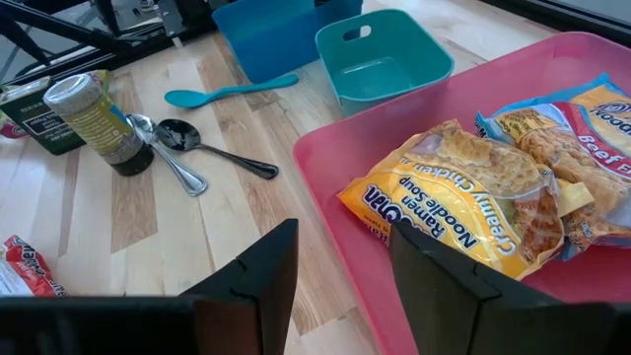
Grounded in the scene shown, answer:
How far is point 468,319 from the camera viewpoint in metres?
0.061

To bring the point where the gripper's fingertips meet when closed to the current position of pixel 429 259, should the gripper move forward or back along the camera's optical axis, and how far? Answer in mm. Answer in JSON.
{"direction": "back", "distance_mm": 34}

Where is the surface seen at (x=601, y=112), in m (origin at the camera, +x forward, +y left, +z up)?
(0.220, -0.198, 0.046)

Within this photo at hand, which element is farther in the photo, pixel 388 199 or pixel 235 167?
pixel 235 167

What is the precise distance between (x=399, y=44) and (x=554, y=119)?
0.651 ft

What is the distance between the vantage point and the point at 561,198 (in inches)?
7.03

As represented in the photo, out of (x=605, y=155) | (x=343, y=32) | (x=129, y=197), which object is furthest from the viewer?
(x=343, y=32)

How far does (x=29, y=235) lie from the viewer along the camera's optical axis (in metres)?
0.332

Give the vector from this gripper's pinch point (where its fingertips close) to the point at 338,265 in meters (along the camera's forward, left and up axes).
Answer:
(0.133, -0.007, -0.047)

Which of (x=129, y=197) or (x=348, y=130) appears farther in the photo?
(x=129, y=197)

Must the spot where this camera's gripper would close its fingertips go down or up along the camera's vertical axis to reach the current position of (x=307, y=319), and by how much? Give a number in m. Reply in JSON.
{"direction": "down", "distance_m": 0.079}

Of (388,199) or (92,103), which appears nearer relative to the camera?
(388,199)

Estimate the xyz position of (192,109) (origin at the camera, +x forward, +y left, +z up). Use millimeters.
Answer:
(421, 161, 91)

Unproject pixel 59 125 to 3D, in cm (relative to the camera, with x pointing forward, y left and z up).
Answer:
(39.6, 31.8, 6.6)

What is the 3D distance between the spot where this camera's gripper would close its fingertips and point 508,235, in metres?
0.124

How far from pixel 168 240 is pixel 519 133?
0.297 metres

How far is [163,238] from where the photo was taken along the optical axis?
294 millimetres

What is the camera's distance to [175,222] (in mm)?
303

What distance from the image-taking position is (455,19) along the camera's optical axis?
0.435 m

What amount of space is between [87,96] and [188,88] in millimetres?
175

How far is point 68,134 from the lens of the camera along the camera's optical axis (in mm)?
406

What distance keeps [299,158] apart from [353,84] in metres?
0.183

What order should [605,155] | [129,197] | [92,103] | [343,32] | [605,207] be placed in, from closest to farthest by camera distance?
[605,207] < [605,155] < [92,103] < [129,197] < [343,32]

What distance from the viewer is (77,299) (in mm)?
36

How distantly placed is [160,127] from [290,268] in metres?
0.342

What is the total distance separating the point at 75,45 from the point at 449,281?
0.768 meters

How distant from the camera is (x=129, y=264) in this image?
0.282 m
